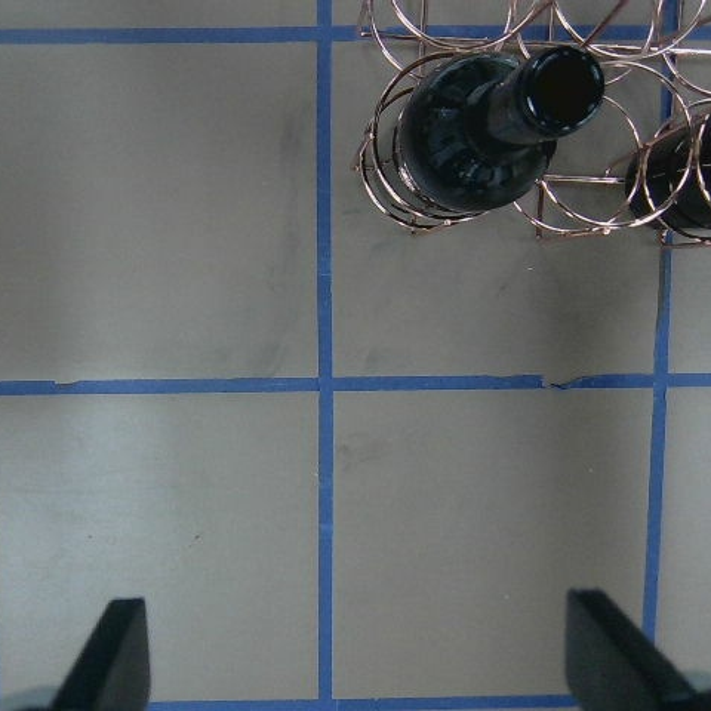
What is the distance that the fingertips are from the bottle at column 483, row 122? My estimate: 19.6 centimeters.
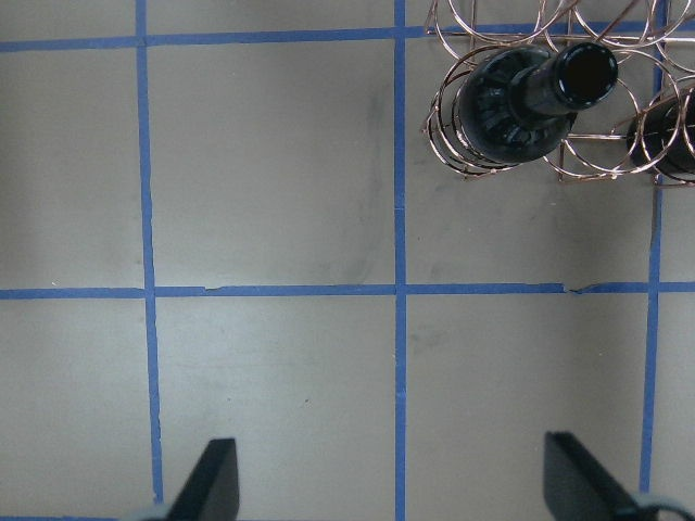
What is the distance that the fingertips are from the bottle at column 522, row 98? My estimate: 19.6 centimeters.
